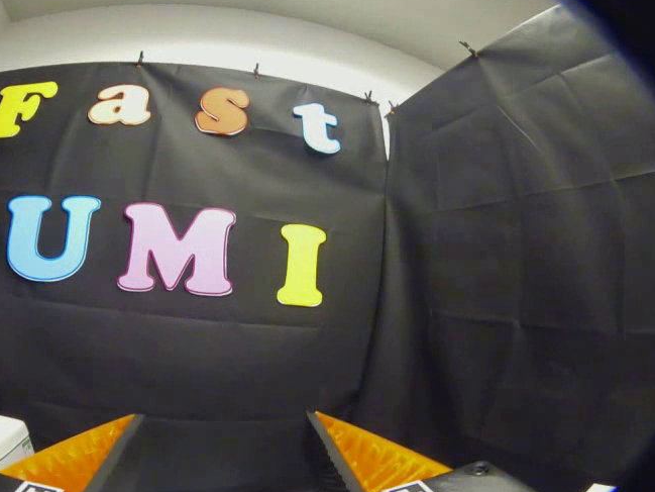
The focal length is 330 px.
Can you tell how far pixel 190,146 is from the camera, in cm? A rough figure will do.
103 cm.
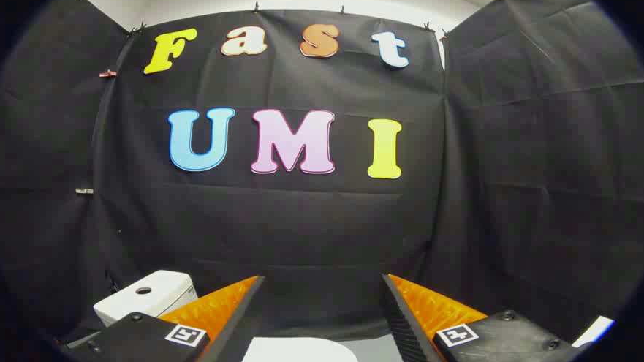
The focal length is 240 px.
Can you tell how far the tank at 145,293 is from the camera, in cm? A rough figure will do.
43 cm.
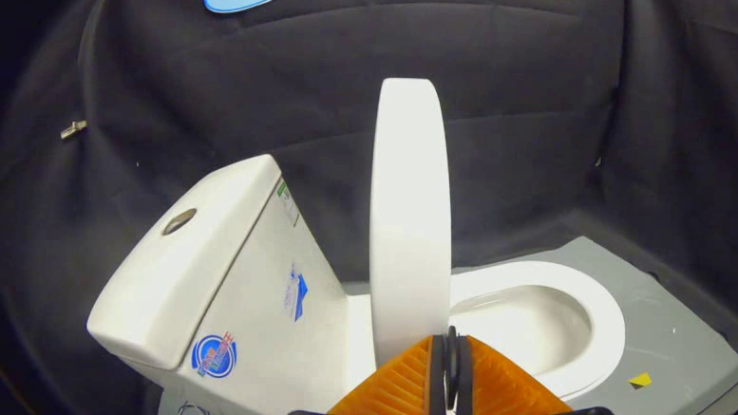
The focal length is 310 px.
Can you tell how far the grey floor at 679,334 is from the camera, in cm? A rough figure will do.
50 cm.
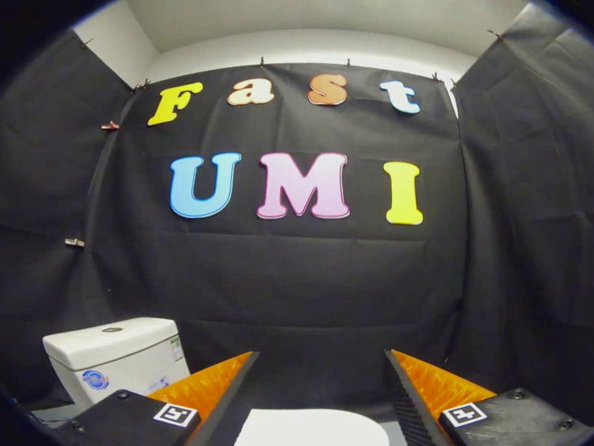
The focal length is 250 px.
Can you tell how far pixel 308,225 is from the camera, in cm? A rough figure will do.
95 cm.
